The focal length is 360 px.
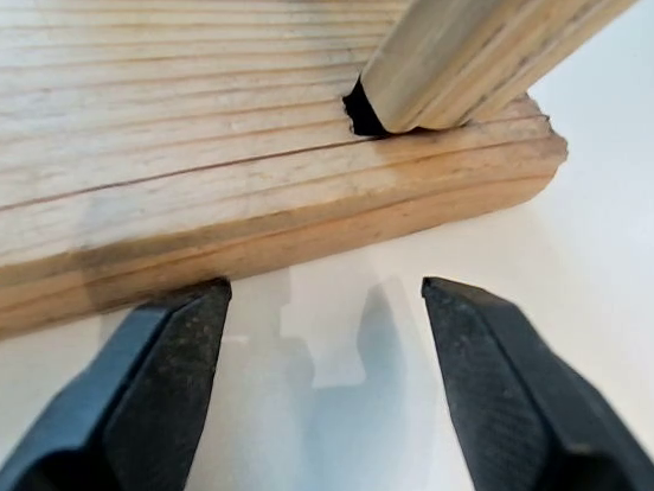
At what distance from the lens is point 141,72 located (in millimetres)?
99

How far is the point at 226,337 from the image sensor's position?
0.096 m

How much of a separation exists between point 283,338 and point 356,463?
3.7 centimetres

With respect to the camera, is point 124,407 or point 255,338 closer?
point 124,407

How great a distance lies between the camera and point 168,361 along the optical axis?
68mm

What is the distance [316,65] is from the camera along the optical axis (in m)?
0.114

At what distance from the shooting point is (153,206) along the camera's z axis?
3.20 inches

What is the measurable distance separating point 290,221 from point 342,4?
90 mm

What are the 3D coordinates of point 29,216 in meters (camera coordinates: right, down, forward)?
(-0.060, -0.006, 0.075)

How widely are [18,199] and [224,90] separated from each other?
0.054 meters

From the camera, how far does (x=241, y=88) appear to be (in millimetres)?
103

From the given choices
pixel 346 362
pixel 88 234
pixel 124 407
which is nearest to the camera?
pixel 124 407

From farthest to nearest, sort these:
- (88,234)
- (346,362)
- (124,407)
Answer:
(346,362) → (88,234) → (124,407)

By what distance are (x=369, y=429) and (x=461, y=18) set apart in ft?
0.322

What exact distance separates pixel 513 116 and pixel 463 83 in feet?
0.154

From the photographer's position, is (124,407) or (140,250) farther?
(140,250)

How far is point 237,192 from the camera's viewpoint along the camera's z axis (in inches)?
3.43

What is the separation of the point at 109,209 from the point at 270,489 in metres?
0.073

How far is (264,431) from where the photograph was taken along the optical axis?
3.51 inches

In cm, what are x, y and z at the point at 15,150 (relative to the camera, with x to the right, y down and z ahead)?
(-6.8, -2.1, 8.2)

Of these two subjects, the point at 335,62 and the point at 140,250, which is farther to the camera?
the point at 335,62

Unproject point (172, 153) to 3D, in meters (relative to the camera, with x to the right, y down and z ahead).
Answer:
(-0.037, -0.022, 0.089)

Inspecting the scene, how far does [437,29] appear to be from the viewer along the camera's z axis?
0.256 feet
